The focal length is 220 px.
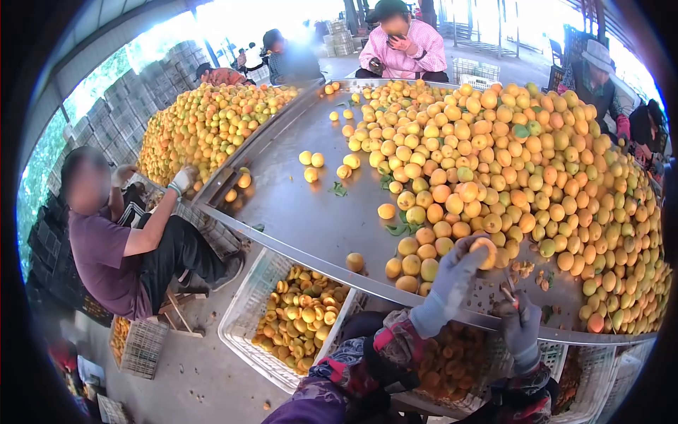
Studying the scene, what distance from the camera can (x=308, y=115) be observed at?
101.7 centimetres

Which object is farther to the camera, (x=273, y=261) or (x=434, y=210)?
(x=273, y=261)

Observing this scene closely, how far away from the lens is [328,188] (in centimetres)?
66.0

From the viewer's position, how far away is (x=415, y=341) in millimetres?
248

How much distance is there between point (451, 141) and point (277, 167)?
60.0cm

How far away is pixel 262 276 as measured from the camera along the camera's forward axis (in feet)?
2.374

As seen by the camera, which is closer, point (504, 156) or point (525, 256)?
point (525, 256)

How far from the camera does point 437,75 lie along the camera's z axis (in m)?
0.943

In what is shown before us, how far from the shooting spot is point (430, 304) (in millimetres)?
266

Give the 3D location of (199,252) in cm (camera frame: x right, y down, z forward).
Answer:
(-61.7, 15.8, 73.3)

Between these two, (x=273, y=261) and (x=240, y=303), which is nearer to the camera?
(x=240, y=303)

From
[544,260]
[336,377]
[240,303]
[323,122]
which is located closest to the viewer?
[336,377]

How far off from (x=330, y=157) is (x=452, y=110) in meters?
0.439

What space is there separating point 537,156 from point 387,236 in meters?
0.497

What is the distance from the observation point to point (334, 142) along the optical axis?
81.6cm

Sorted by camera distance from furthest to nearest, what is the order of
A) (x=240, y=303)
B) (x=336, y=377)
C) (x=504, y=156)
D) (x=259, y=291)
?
(x=259, y=291), (x=240, y=303), (x=504, y=156), (x=336, y=377)

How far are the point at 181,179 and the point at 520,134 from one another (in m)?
1.181

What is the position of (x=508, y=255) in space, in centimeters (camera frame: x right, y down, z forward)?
(35.2, 9.2, 37.9)

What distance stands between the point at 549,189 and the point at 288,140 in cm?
97.6

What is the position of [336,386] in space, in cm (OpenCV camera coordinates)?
(-1.7, 24.2, 23.3)

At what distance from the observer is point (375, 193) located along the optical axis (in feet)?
1.972

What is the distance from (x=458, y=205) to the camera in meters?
0.440

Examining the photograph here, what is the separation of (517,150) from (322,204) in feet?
1.892
